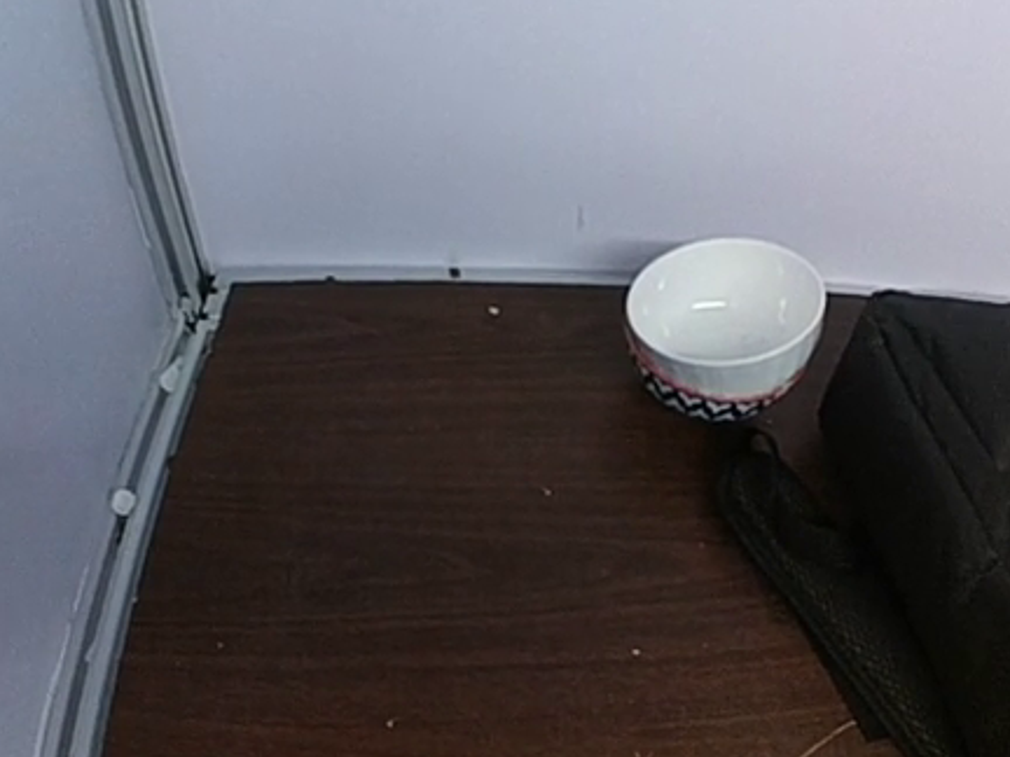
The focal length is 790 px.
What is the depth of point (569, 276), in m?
0.59
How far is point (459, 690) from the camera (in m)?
0.37
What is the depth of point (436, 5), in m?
0.44
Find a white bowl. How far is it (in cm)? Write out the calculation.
Location: (725, 318)
Opposite edges: (625, 330), (821, 330)
Span in pixels = 821 - 625 = 196 px
Physical span ≈ 11.3 cm
Distance from the camera = focal length × physical span / span in pixels = 790 × 11.3 / 196 = 45.5 cm
